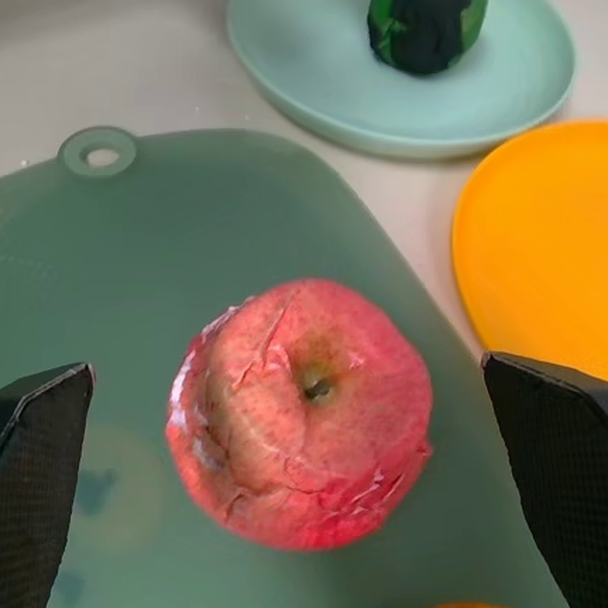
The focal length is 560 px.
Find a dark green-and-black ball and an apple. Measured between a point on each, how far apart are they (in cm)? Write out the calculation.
Dark green-and-black ball: pixel (425, 24), depth ≈ 29.6 cm
Apple: pixel (301, 411), depth ≈ 14.9 cm
Offset across the image ≈ 20.4 cm
Depth offset = 29.6 - 14.9 = 14.7 cm
Distance = √(offset across the image² + depth offset²) = √(20.4² + 14.7²) = 25.1 cm
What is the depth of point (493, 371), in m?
0.098
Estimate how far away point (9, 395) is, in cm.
7.7
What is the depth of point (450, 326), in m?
0.237
